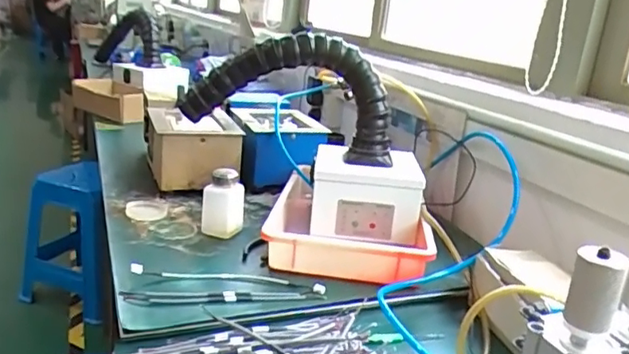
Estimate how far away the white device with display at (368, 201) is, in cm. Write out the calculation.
Endpoints: (313, 187), (423, 200)
True size ≈ 19.2 cm
Apparent size = sqrt((423 - 313)^2 + (200 - 187)^2) = 111 px
Focal length ≈ 560 px
Distance from the camera = focal length * true size / apparent size = 560 * 19.2 / 111 = 96.9 cm
